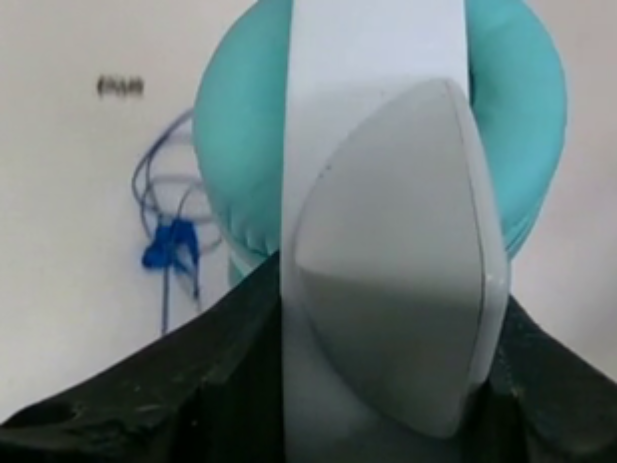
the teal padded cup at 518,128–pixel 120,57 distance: 40.6cm
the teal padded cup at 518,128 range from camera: 13.6cm
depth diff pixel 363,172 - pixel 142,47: -40.3cm
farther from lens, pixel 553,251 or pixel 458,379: Pixel 553,251
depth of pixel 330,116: 11.1cm
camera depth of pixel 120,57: 50.2cm
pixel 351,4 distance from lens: 11.6cm
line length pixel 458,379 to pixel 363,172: 3.1cm
